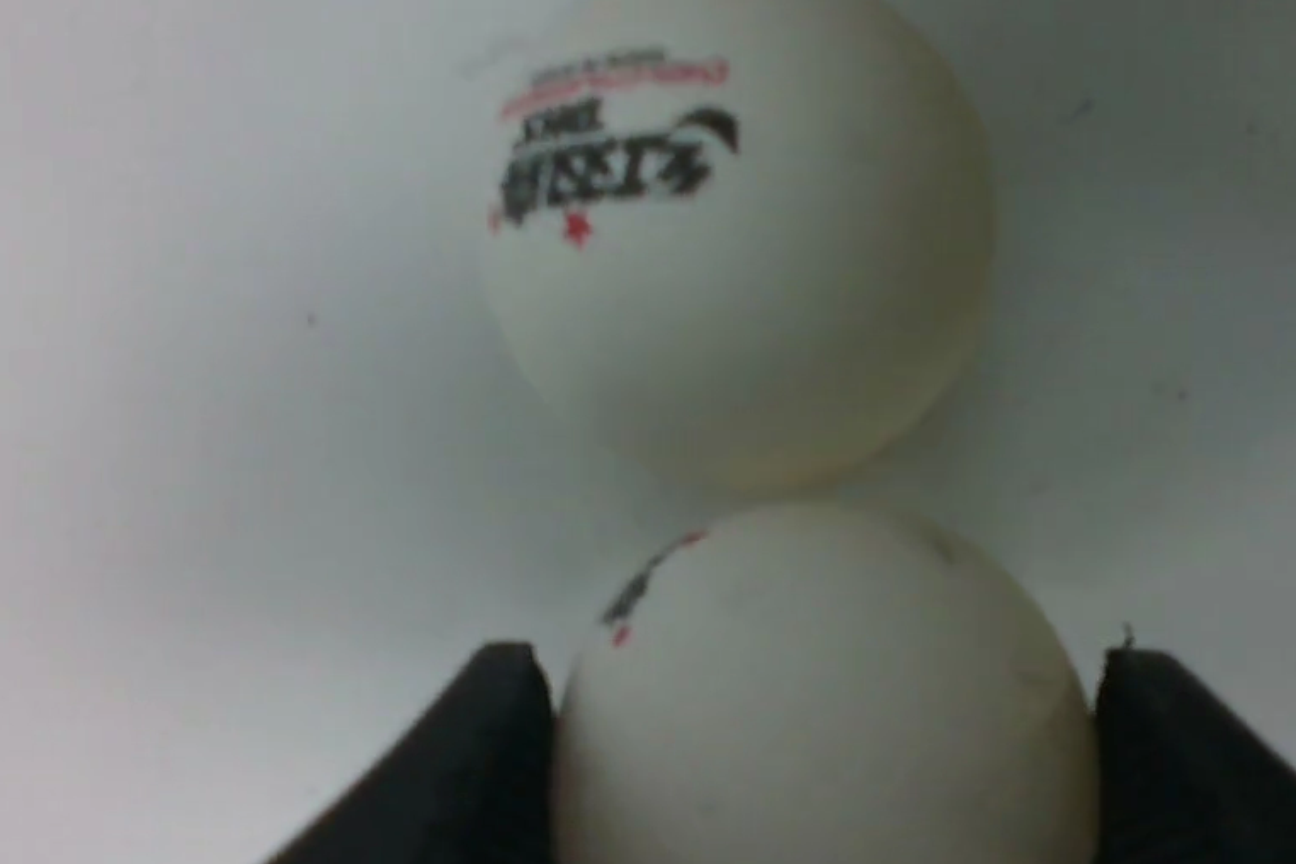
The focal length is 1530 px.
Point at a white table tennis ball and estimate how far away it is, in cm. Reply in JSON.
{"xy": [825, 725], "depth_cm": 9.7}
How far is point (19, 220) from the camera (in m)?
0.139
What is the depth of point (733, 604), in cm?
10.2
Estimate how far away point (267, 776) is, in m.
0.140
